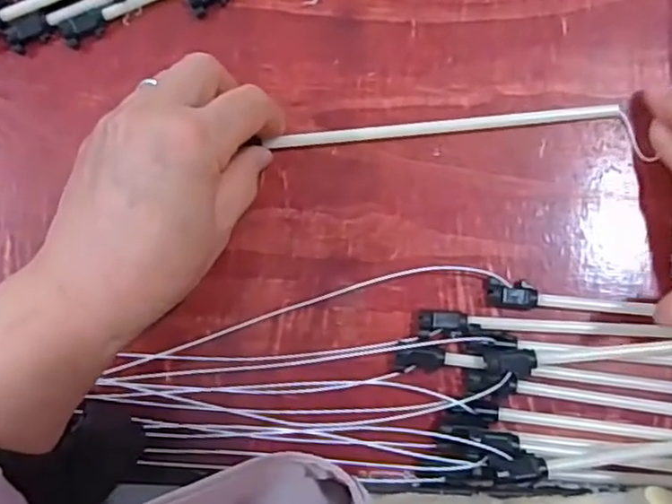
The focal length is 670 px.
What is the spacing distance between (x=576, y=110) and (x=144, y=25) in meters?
0.227

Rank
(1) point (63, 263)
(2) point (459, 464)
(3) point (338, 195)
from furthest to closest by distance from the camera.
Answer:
(3) point (338, 195), (2) point (459, 464), (1) point (63, 263)

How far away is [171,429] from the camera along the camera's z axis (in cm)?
31.9

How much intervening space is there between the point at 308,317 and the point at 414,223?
7.1cm

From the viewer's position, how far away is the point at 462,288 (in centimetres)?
32.8

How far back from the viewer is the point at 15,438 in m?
0.247

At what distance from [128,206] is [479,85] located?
18.6cm

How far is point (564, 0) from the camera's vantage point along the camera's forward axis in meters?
0.340

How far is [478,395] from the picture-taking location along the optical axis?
311 millimetres

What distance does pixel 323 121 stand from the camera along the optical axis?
13.41 inches

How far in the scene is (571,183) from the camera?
13.04 inches

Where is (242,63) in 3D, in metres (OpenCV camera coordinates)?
(-0.048, -0.098, 0.347)

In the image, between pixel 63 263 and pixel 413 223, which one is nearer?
pixel 63 263

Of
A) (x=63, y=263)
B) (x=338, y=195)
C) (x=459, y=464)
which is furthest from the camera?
(x=338, y=195)

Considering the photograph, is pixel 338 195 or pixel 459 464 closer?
pixel 459 464

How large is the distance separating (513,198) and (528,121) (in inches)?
1.58

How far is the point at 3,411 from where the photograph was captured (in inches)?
9.44

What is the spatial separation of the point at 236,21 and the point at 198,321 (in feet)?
0.518

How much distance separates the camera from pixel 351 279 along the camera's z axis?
0.332m

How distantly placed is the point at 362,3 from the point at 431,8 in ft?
0.118

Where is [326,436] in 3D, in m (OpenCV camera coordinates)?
(-0.005, 0.088, 0.318)

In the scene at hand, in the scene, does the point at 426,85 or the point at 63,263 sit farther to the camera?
the point at 426,85

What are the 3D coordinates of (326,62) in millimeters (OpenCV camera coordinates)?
(-5, -99, 347)
